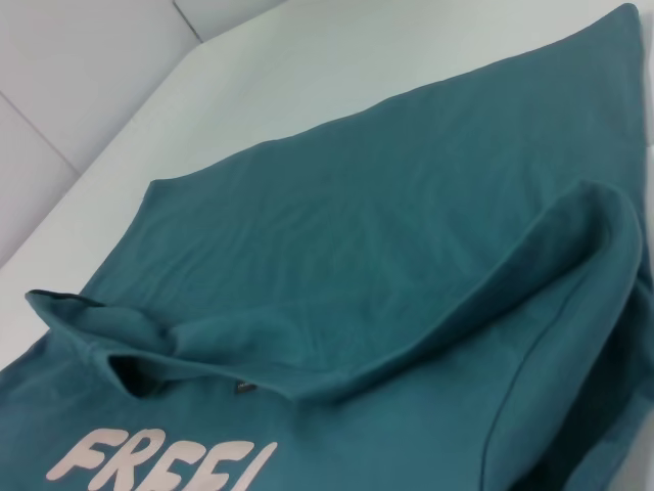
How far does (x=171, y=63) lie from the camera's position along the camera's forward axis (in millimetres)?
1146

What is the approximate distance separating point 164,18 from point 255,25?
7.98 inches

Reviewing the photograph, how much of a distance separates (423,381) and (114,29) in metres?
0.958

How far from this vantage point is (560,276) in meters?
0.317

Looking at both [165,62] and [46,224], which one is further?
[165,62]

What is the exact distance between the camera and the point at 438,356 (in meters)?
0.318

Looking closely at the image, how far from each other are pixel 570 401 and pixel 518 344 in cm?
4.0

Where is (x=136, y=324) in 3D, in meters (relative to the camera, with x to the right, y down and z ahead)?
(-0.156, 0.061, 0.493)

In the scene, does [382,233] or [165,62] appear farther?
[165,62]

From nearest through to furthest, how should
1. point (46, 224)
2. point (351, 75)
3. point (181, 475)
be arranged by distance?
point (181, 475) < point (351, 75) < point (46, 224)

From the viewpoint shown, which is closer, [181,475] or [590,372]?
[590,372]

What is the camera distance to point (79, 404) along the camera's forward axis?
0.467 meters

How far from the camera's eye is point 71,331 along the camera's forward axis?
19.39 inches

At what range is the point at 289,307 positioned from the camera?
42.0 centimetres

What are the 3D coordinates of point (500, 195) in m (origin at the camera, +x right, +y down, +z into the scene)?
(0.105, -0.033, 0.389)

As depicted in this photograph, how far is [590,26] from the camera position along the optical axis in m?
0.475

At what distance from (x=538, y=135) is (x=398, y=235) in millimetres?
113

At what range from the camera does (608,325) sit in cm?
27.6

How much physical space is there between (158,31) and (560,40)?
33.13 inches

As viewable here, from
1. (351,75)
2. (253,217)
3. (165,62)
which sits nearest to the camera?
(253,217)

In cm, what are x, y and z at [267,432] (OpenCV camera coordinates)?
(-3.6, 10.2, 34.6)

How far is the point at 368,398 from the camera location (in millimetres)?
322

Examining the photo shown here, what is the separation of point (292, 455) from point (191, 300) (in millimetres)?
216
